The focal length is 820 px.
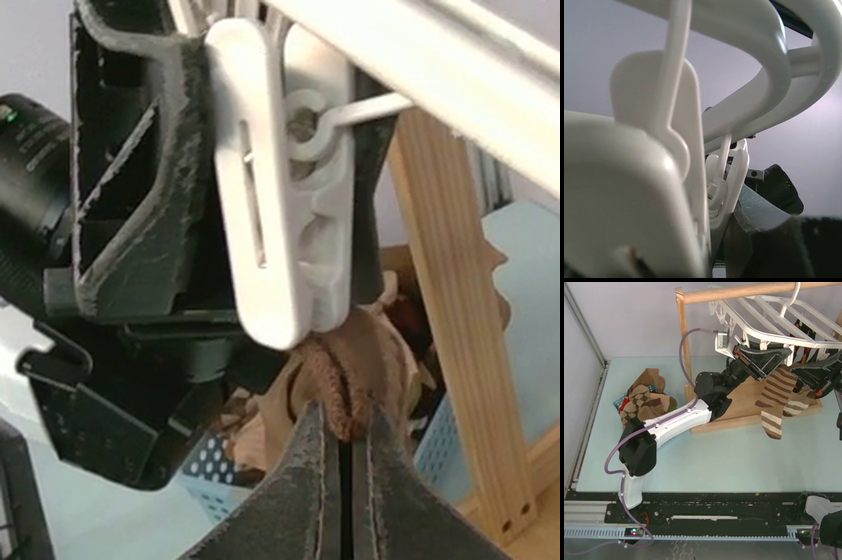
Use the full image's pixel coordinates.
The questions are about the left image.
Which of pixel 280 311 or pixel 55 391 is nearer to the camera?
pixel 280 311

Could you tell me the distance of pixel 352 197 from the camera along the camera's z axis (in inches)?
5.55

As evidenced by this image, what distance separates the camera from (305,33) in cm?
13.8

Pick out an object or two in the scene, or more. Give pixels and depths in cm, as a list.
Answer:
- white clip (276, 199): 13.2 cm

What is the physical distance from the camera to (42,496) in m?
0.87

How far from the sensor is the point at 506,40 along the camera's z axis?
12.0 cm

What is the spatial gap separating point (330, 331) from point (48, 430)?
0.759 feet

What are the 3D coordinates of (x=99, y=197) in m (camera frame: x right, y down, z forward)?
(-0.040, -0.018, 0.190)

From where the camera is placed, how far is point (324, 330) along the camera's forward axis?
14.4 cm

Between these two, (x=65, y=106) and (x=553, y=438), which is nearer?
(x=553, y=438)

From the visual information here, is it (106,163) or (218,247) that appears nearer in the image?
(218,247)

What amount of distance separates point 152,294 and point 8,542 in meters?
0.74

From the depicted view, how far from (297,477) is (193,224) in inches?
2.82

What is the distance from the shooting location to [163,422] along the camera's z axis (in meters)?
0.32

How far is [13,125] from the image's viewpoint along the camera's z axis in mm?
290

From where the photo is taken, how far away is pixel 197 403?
33.2 centimetres

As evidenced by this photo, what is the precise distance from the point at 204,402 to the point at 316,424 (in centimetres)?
22.0

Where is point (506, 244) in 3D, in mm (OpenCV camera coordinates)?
(289, -44, 1022)
